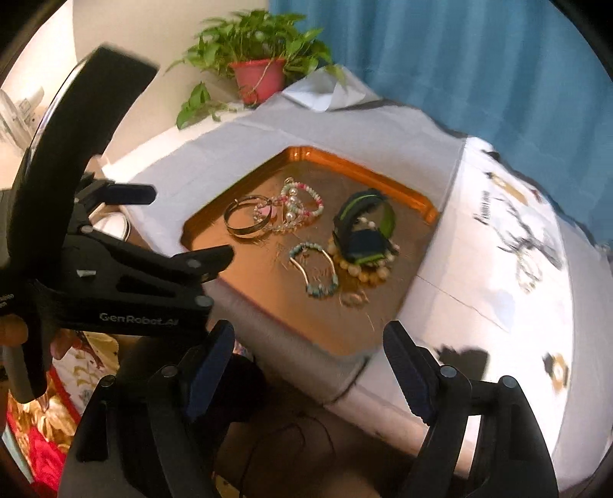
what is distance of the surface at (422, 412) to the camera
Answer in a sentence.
Along the camera's viewing axis, the surface at (422, 412) is 63 millimeters out.
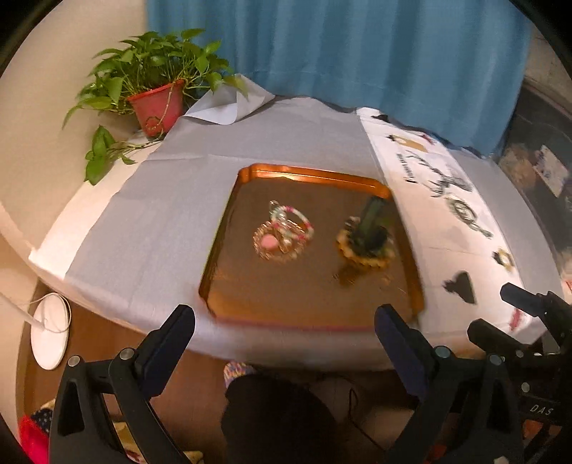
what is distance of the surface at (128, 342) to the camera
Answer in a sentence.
Along the camera's viewing axis, the surface at (128, 342) is 601 millimeters out.
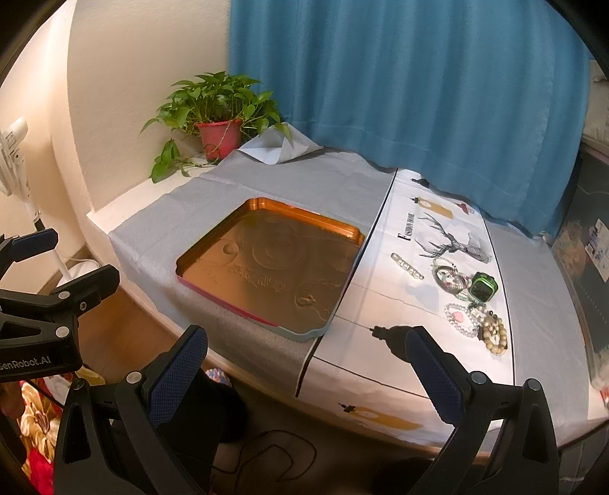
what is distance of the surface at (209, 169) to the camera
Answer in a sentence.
Along the camera's viewing axis, the surface at (209, 169) is 640 millimeters out.
